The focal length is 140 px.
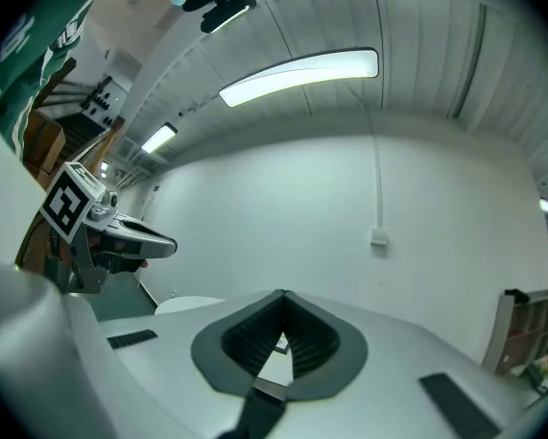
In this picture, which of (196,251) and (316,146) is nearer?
(316,146)

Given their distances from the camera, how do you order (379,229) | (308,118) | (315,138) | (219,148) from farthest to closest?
(219,148) > (308,118) > (315,138) > (379,229)

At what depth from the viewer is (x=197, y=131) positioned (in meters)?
1.896

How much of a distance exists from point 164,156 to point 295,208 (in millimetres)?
3377

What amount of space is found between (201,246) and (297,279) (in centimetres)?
97.5

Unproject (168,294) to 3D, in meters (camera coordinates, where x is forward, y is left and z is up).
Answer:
(1.371, 1.234, -0.855)

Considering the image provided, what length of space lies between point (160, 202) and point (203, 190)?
130.0cm

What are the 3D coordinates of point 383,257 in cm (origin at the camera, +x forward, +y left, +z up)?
(65.9, -59.8, -21.0)

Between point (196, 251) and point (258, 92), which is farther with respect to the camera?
point (196, 251)

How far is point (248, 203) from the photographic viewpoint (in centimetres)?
120.9

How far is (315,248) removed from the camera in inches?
33.51

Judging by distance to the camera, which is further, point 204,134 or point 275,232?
point 204,134

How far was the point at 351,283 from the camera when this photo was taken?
0.694 m

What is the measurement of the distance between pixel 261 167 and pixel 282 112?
720 millimetres

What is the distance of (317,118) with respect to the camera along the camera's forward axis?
3.992 feet

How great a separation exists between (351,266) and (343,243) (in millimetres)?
142

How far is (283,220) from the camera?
3.307ft

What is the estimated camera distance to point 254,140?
149.1 cm

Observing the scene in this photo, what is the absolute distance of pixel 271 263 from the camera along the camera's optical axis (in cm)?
94.5

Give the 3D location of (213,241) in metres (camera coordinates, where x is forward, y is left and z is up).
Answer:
(1.256, 0.547, -0.197)

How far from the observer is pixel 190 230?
4.843 ft

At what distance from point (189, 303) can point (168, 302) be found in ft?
0.375

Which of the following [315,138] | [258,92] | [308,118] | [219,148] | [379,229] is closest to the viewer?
[379,229]
